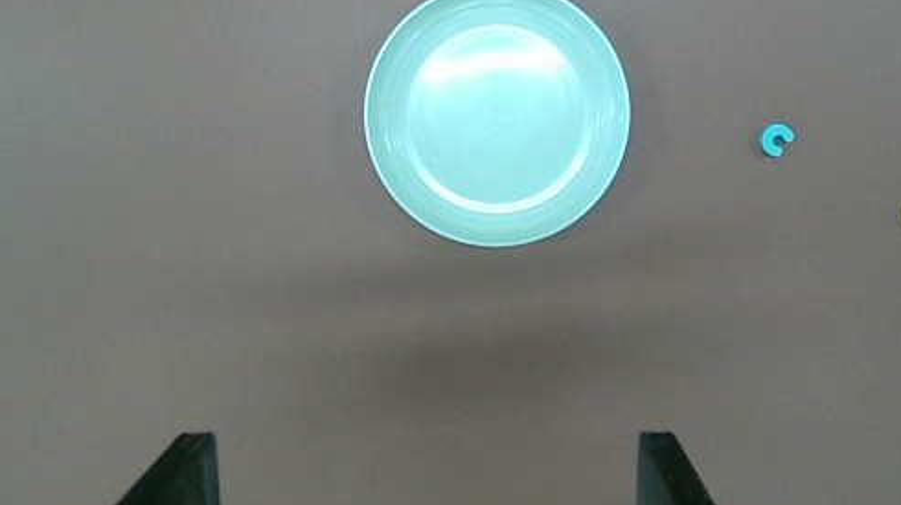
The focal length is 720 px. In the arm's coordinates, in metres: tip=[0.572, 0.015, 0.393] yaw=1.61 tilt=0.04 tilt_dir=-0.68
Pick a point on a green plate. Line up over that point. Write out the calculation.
Green plate: at (497, 114)
Going straight down, the gripper lands at: (476, 197)
Gap right in the image ≈ 0.017 m
Gap up in the image ≈ 0.064 m
Image right, in the arm's axes = (cos(yaw), sin(yaw)) = (cos(1.61), sin(1.61)) = (-0.039, 0.999)
Image up, in the arm's axes = (-sin(yaw), cos(yaw)) = (-0.999, -0.039)
Move = gap right × image right + gap up × image up = 0.017 × (-0.039, 0.999) + 0.064 × (-0.999, -0.039) = (-0.065, 0.014) m
Target = tip + move = (0.572, 0.015) + (-0.065, 0.014) = (0.507, 0.029) m
Distance to move = √((-0.065)² + 0.014²) = 0.066 m
Lined up already (within 0.02 m)? 0.066 ≥ 0.02, so no
